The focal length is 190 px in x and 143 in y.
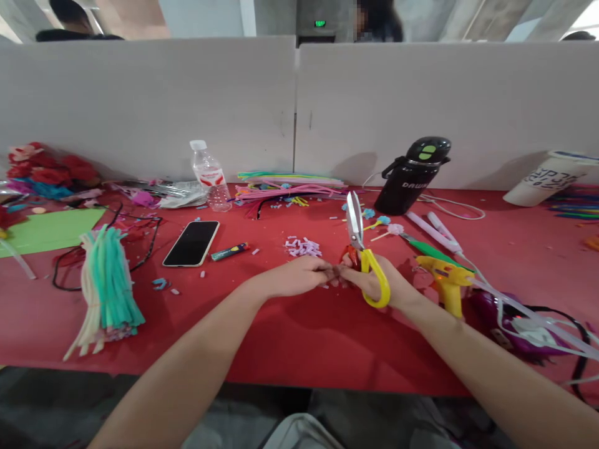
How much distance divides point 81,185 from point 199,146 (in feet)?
1.75

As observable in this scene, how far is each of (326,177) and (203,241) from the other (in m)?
0.44

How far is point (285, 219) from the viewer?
1.633 ft

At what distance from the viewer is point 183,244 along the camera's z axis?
408 millimetres

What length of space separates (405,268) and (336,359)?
0.799 ft

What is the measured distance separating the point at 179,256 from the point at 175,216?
0.624 ft

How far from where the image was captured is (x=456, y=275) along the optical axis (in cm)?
29.0

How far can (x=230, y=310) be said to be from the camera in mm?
225

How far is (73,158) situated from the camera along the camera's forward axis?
21.03 inches

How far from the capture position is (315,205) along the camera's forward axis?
1.838 feet

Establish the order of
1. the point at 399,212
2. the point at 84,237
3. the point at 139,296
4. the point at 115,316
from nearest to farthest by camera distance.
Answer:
the point at 115,316 < the point at 139,296 < the point at 84,237 < the point at 399,212

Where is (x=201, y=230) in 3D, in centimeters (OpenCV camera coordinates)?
(-23.3, 2.0, 44.2)

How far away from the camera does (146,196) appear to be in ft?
1.77

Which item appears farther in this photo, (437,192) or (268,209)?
(437,192)

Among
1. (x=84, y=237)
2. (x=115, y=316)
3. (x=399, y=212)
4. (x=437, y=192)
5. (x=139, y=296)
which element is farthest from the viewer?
(x=437, y=192)

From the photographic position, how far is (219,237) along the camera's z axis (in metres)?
0.43

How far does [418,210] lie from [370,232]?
0.656ft

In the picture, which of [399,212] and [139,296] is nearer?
[139,296]

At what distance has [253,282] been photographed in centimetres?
24.3

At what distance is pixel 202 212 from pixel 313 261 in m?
0.40

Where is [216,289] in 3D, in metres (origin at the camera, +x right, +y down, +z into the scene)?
(-0.146, 0.151, 0.327)

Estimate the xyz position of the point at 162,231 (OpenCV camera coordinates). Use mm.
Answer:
(-331, 22, 444)

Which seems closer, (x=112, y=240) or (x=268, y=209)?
(x=112, y=240)
